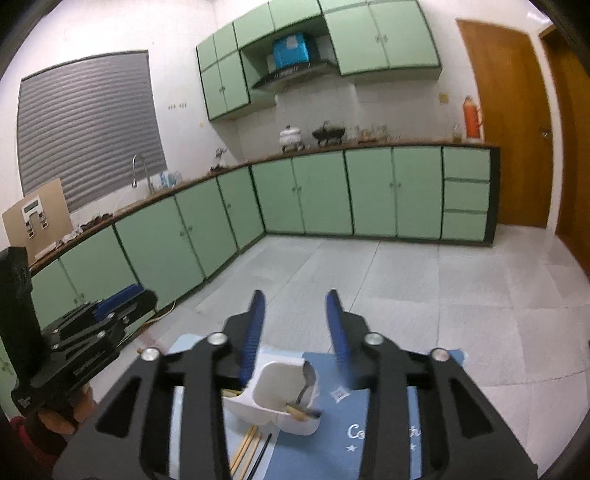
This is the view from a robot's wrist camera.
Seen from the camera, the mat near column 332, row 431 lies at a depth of 245 mm.
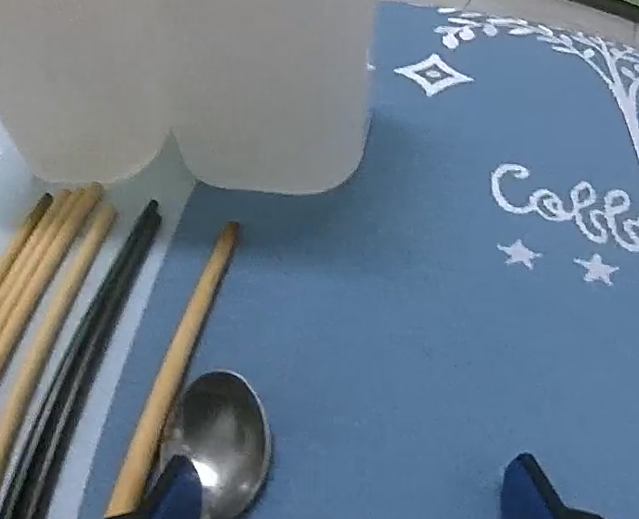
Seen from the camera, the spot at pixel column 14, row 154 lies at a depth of 215 mm.
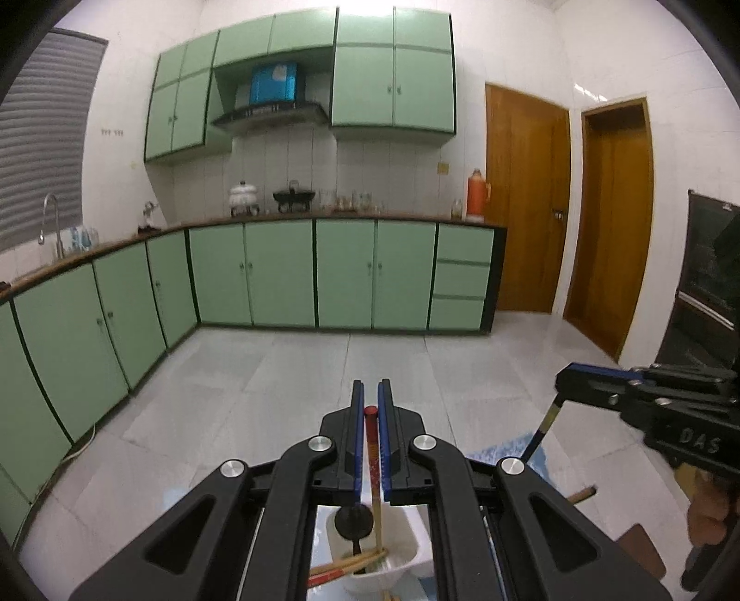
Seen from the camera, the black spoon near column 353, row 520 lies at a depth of 197 mm.
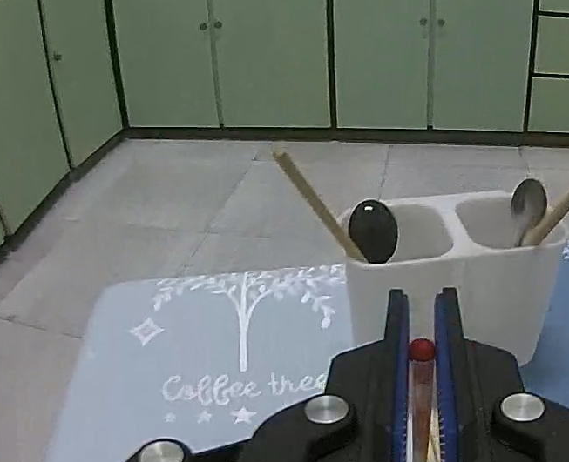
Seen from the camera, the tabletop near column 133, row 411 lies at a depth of 389 mm.
